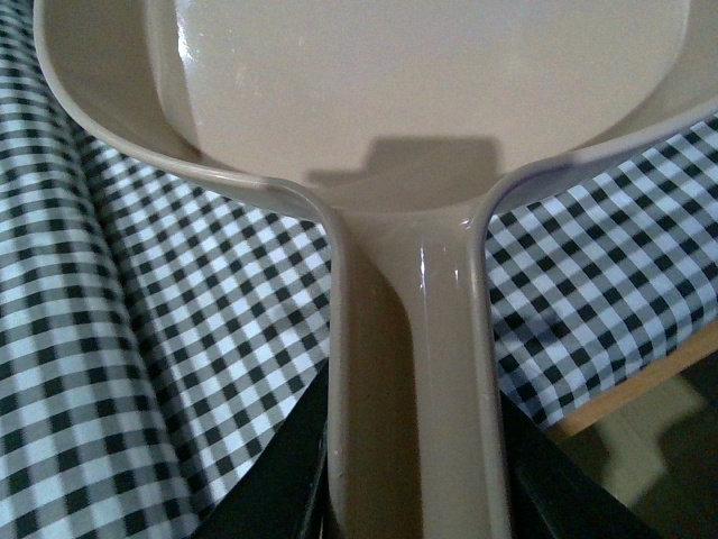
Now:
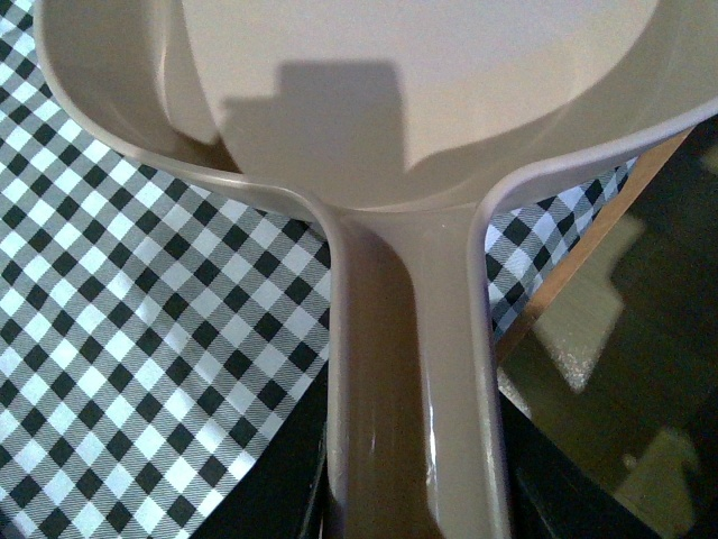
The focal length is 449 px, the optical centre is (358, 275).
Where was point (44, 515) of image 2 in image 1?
[208, 427]
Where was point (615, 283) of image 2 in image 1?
[662, 448]
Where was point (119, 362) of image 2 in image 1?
[286, 347]
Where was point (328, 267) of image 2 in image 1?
hidden
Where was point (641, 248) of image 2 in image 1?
[696, 423]
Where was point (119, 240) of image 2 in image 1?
[311, 270]
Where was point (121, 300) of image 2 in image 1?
[300, 309]
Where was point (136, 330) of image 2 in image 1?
[304, 331]
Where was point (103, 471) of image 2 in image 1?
[254, 413]
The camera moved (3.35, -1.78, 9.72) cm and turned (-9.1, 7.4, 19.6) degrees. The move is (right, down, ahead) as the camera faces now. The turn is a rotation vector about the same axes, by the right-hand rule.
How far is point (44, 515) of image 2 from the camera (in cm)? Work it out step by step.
Match in image 1: (208, 427)
Lens distortion: small
With the camera's turn undone = (208, 427) rotated by (9.1, -7.4, -19.6) degrees = (199, 407)
Disparity in x = 199 - 44 = 155 px
Pixels from centre = 199 - 358 = -159 px
Depth = (focal length * move right - pixels from centre * move ahead) / disparity = (449 * 3.35 - (-159) * 9.72) / 155 = (1504.15 - (-1545.48)) / 155 = 3049.63 / 155 = 19.7 cm
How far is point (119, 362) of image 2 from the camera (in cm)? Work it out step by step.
Match in image 1: (286, 347)
Lens distortion: small
With the camera's turn undone = (286, 347) rotated by (9.1, -7.4, -19.6) degrees = (245, 307)
Disparity in x = 245 - 119 = 126 px
Pixels from centre = 245 - 358 = -113 px
Depth = (focal length * move right - pixels from centre * move ahead) / disparity = (449 * 3.35 - (-113) * 9.72) / 126 = (1504.15 - (-1098.36)) / 126 = 2602.51 / 126 = 20.7 cm
